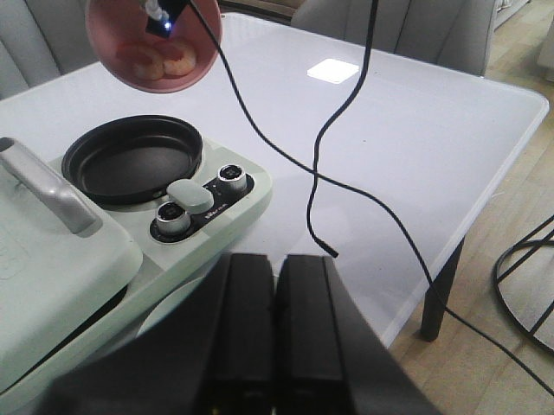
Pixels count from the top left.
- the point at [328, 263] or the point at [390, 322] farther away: The point at [390, 322]
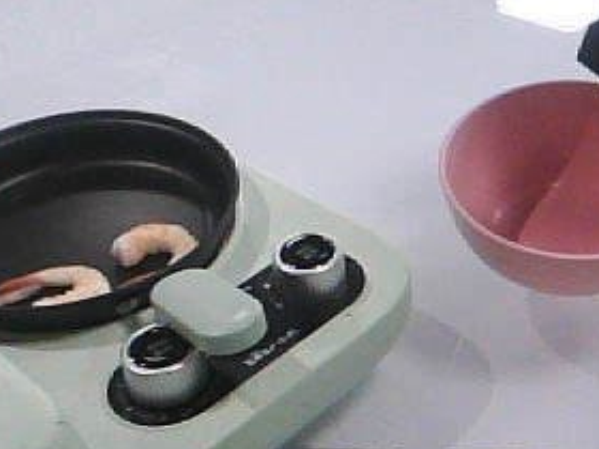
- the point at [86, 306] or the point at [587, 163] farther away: The point at [587, 163]
